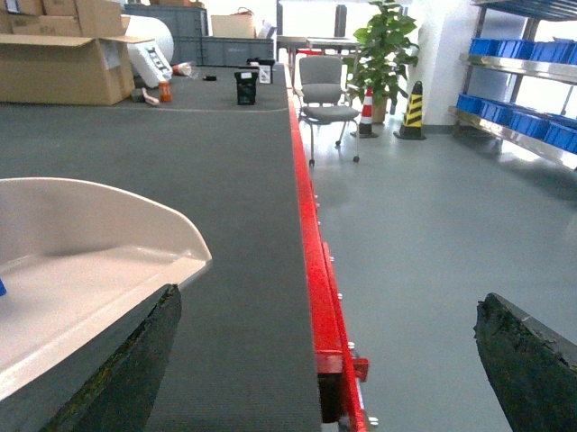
Weighing the spot at pixel [294, 373] against the red edge strip at [311, 261] for camera distance, the nearer is the spot at pixel [294, 373].
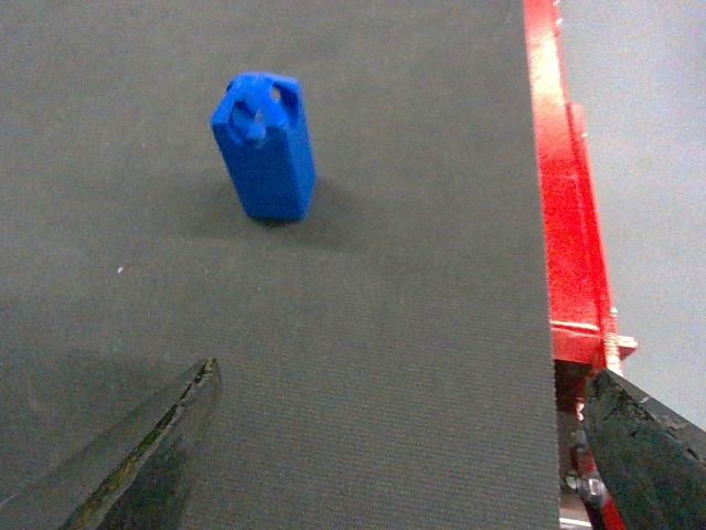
Weighing the spot at pixel [285, 374] against the spot at pixel [11, 286] for camera distance, the nearer is the spot at pixel [285, 374].
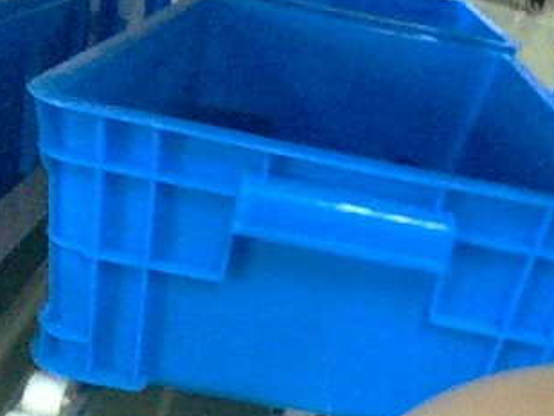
Weighing the spot at pixel [214, 148] against the spot at pixel [207, 393] for camera distance, the nearer is the spot at pixel [214, 148].
